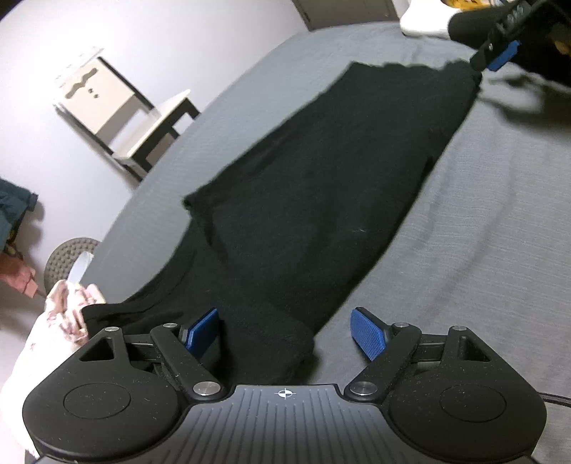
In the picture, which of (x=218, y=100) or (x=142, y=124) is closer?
(x=218, y=100)

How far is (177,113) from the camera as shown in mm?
988

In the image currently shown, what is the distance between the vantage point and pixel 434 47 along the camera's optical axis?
284mm

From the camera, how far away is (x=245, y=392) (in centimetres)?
6.0

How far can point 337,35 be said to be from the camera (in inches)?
17.87

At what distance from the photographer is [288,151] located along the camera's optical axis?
261 millimetres

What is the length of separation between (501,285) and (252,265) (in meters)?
0.175

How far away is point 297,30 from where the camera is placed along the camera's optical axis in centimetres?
180.2

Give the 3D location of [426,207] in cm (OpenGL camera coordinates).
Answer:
(10.4, 3.0, -17.4)

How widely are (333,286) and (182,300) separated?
12.8cm

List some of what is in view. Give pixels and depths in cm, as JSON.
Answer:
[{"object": "black garment", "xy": [321, 200], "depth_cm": 20.7}]

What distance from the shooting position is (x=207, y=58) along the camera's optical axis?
4.528 feet

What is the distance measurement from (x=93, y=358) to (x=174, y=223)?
26.3 cm

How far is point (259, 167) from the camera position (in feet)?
0.869

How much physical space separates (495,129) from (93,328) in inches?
16.52

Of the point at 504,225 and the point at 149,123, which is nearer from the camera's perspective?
the point at 504,225

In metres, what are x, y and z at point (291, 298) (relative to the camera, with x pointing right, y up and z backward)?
(0.005, -0.032, -0.175)

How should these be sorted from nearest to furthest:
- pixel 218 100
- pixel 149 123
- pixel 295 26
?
pixel 218 100, pixel 149 123, pixel 295 26
